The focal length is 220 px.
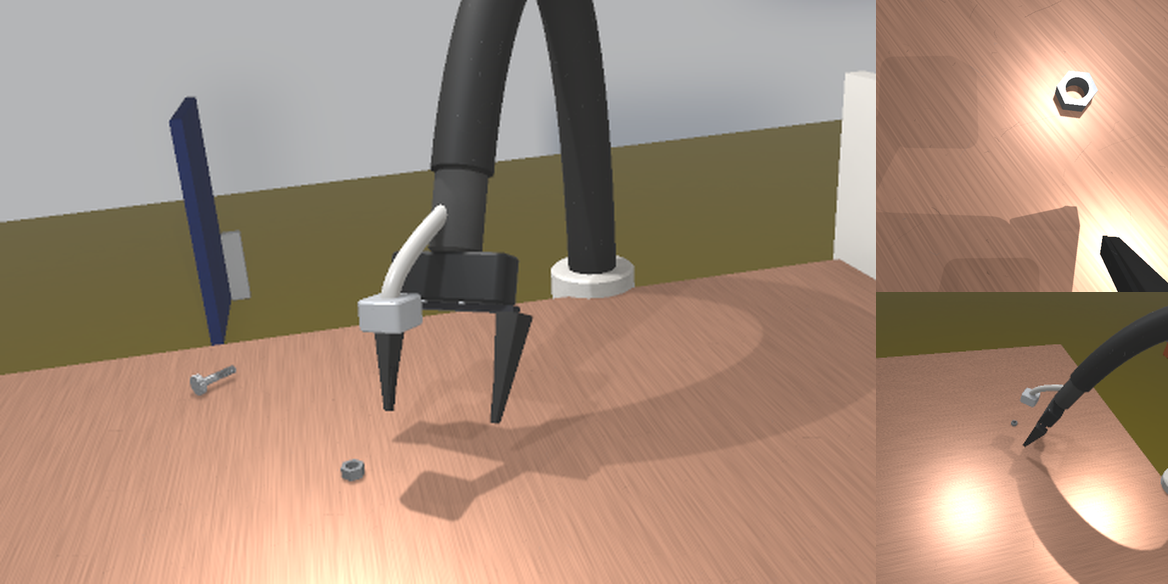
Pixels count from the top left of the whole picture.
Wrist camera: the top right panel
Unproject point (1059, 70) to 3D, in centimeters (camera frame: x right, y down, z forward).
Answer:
(1.9, -3.8, 11.0)

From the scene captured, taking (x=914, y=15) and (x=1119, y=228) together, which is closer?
(x=1119, y=228)

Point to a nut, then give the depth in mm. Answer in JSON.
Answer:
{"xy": [1080, 82], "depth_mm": 104}

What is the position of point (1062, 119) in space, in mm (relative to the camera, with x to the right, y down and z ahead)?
(20, -13, 106)

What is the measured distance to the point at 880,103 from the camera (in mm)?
112

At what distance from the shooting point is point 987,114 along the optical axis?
108 millimetres

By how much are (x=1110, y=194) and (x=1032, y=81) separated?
66 millimetres

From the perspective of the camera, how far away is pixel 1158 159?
100 millimetres

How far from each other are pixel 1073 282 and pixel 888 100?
12.5cm

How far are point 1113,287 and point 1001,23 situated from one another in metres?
0.136

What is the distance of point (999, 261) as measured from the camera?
0.096 m

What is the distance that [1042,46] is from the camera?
113 millimetres

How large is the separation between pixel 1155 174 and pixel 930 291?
0.114 meters

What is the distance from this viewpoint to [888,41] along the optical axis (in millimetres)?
118

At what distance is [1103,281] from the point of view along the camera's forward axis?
93 mm

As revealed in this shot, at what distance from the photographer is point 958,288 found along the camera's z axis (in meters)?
0.095
